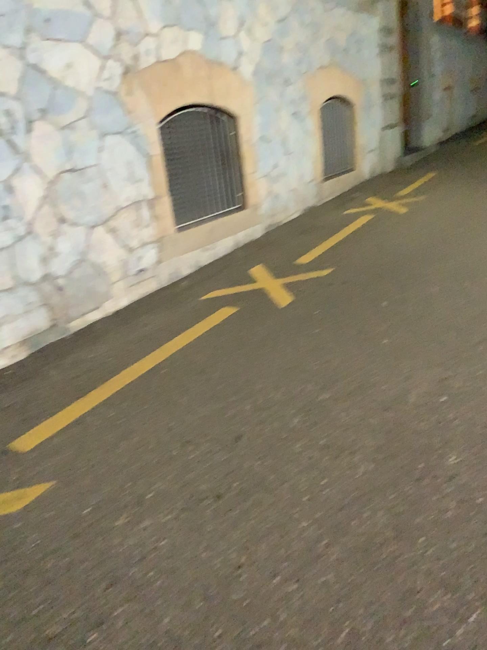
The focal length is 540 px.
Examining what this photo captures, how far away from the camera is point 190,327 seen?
3.89m

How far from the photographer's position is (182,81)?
186 inches

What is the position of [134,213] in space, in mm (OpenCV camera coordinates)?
(-899, -870, 4477)

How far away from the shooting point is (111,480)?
2.33 meters

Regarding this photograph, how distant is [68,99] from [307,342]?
2.45 meters

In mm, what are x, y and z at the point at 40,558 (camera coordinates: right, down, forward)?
(-735, 876, 1959)

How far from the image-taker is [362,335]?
342 centimetres

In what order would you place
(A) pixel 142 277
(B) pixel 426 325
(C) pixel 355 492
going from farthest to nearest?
1. (A) pixel 142 277
2. (B) pixel 426 325
3. (C) pixel 355 492

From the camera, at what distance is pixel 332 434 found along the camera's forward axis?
8.10 ft

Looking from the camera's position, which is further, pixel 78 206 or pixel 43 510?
pixel 78 206

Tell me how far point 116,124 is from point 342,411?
2991 mm

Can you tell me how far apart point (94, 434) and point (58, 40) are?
277cm

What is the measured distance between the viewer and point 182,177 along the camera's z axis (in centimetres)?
488

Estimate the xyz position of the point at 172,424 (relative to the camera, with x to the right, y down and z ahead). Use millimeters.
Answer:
(-349, 530, 2689)

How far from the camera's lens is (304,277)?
4656mm

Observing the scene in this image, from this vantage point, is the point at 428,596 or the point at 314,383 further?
the point at 314,383

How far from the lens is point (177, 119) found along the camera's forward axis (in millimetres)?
4766

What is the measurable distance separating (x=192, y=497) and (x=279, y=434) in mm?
537

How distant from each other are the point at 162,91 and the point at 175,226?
44.7 inches

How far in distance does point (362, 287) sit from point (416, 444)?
82.1 inches

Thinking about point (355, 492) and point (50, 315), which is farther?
point (50, 315)

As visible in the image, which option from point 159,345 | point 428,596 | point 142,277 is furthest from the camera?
point 142,277

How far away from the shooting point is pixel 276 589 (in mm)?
1706
